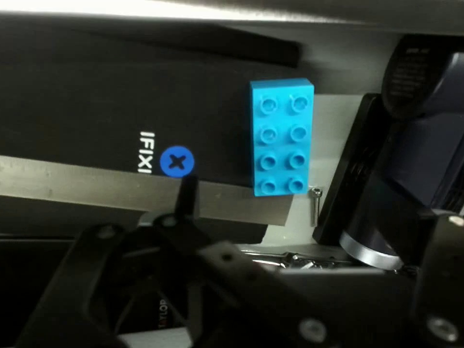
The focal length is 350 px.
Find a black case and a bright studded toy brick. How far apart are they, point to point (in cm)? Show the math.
Black case: pixel (81, 101), depth ≈ 19.1 cm
Bright studded toy brick: pixel (283, 137), depth ≈ 19.7 cm
Difference across the image ≈ 11.1 cm
Depth difference = 19.7 − 19.1 = 0.6 cm
Distance = √(difference across the image² + depth difference²) = √(11.1² + 0.6²) = 11.1 cm
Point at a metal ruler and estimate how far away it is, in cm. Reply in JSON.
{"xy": [105, 188], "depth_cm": 20.5}
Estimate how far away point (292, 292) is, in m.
0.075
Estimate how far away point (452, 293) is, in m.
0.077
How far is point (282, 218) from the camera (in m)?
0.232
